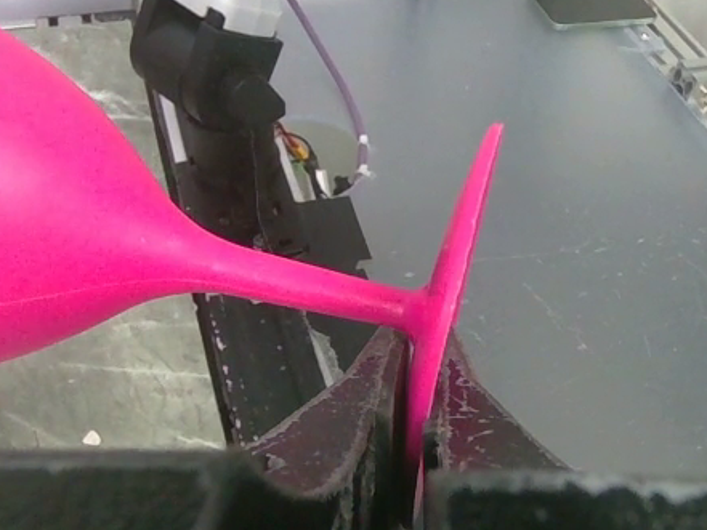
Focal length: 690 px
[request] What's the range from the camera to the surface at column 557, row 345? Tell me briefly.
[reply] Depth: 0.48 m.
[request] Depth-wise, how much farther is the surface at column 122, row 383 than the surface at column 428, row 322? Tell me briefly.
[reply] 0.33 m farther.
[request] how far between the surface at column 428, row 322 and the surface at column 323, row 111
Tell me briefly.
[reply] Looks like 0.53 m.
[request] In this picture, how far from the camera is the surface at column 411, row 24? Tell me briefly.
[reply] About 0.72 m.
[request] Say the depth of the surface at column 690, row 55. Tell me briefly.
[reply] The depth is 0.73 m.
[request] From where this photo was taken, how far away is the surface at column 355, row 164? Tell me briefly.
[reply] About 0.58 m from the camera.
